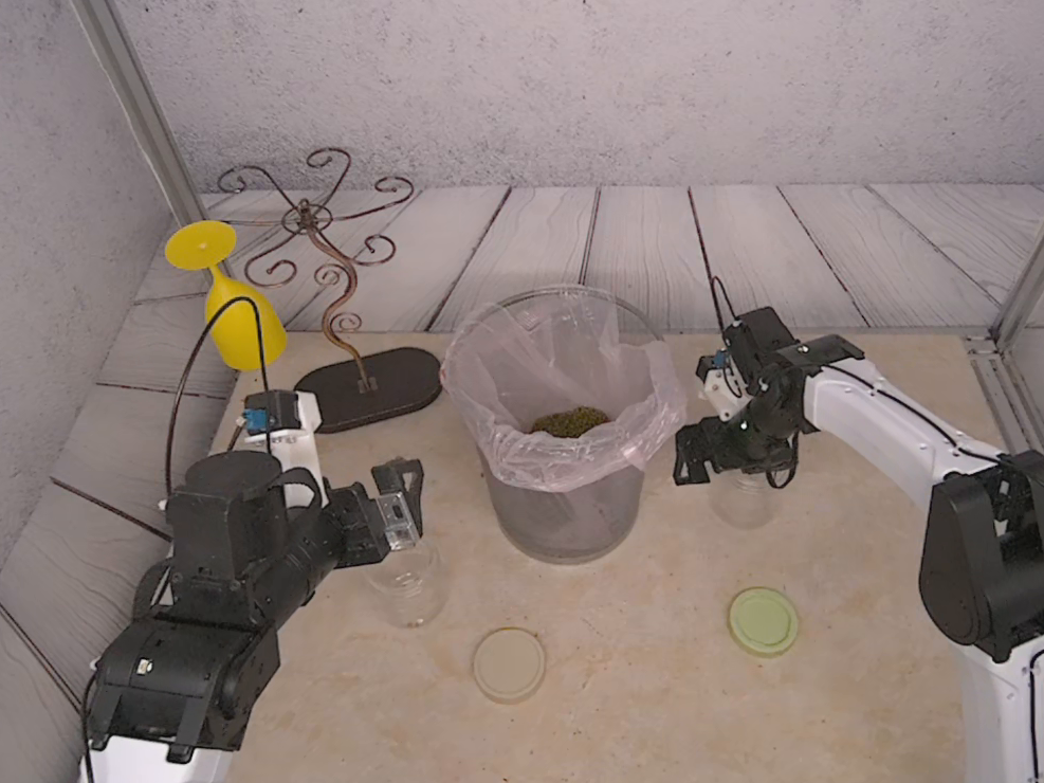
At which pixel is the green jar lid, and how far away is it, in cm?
(761, 618), 92.6 cm
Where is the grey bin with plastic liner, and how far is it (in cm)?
(518, 356), 93.2 cm
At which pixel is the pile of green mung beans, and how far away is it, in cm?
(581, 418), 102.8 cm
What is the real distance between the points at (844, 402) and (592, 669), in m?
0.428
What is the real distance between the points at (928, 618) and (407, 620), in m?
0.578
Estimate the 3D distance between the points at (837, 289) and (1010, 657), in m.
0.730
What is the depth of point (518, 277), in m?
1.191
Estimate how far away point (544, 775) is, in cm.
82.7
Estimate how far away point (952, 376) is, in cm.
119.2
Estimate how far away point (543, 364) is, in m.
0.960
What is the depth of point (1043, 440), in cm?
116.0
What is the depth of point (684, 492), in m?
1.047
